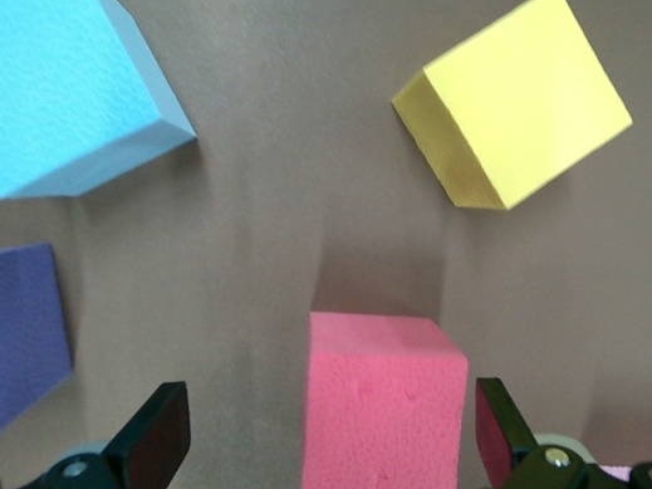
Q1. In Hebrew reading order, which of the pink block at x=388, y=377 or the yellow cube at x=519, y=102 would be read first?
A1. the yellow cube

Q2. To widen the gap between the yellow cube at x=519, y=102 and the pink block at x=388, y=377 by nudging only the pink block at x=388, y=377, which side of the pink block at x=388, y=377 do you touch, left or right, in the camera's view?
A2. right

